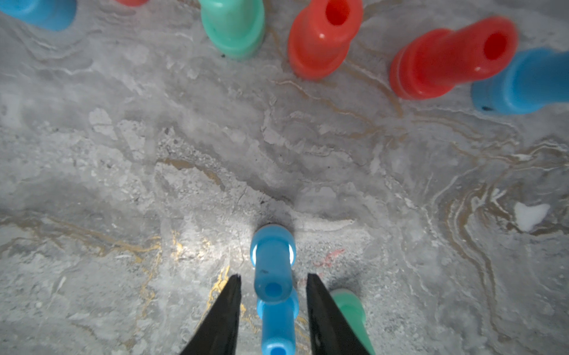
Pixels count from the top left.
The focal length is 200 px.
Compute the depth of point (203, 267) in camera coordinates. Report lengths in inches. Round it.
5
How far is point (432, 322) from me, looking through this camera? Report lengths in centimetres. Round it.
14
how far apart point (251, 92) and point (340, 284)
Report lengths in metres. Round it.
0.12
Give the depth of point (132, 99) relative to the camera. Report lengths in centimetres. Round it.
10
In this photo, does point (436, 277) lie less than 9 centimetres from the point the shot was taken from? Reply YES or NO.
NO
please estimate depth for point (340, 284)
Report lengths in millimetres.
131
